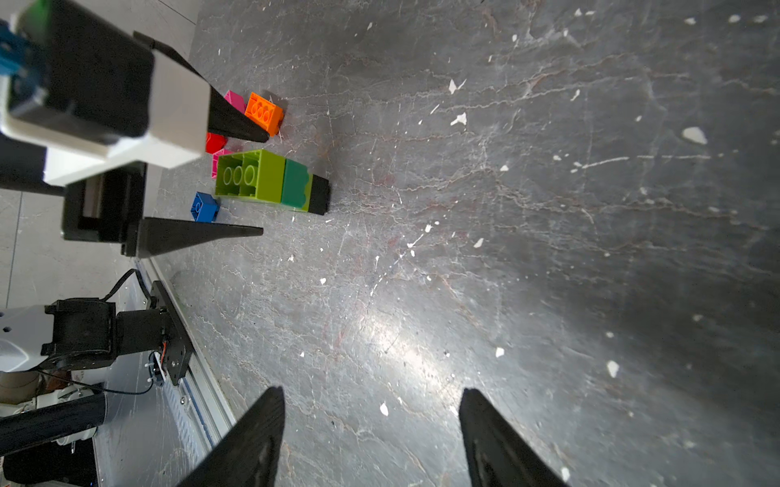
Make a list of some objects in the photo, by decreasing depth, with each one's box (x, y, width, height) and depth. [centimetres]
1. blue toy block: [191, 192, 28, 30], 38.0 cm
2. orange toy block: [245, 93, 39, 44], 31.5 cm
3. green toy block: [281, 159, 28, 50], 21.5 cm

